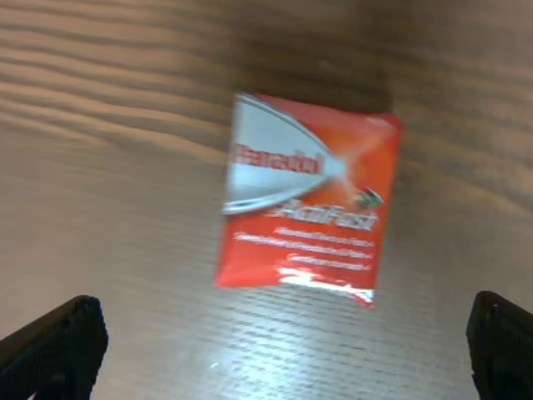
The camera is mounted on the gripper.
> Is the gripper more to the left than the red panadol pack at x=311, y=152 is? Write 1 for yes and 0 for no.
1
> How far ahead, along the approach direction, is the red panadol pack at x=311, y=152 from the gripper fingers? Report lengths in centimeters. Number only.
9.0
